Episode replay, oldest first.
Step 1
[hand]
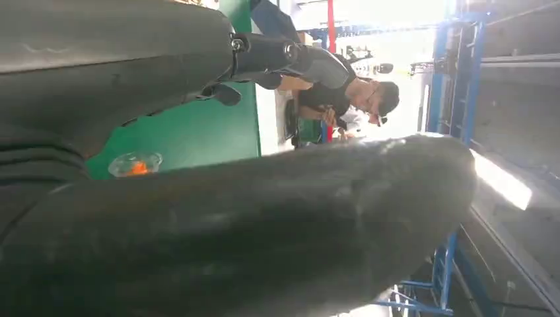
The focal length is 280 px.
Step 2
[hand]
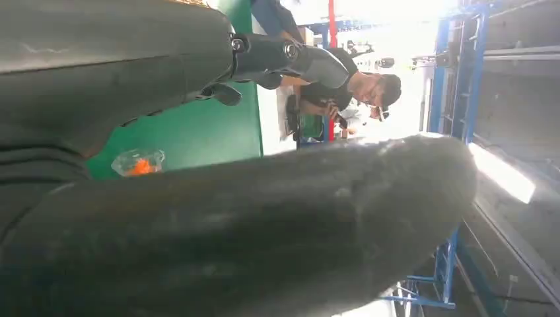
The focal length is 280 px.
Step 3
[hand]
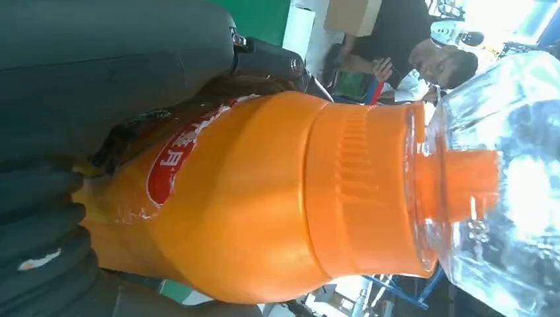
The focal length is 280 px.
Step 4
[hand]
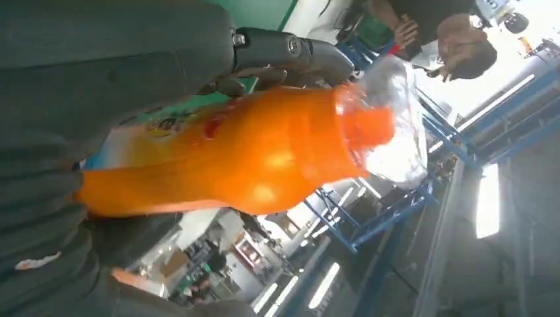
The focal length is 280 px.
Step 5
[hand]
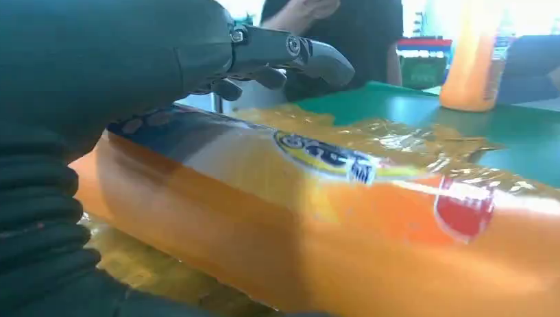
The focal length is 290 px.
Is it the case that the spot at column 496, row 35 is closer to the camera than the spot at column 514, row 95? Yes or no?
Yes.
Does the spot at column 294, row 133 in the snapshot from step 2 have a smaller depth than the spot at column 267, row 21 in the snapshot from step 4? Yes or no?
No.
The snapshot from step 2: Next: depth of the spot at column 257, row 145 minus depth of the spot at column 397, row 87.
-55.3 cm.
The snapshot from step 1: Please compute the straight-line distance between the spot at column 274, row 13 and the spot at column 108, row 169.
67.6 cm.
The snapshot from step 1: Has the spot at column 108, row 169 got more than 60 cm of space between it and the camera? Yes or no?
No.
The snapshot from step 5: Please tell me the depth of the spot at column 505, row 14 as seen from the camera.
37.3 cm.
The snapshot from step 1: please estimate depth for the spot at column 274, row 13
84.1 cm.
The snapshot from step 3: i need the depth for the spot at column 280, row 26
67.8 cm.
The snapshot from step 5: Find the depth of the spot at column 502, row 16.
37.3 cm.
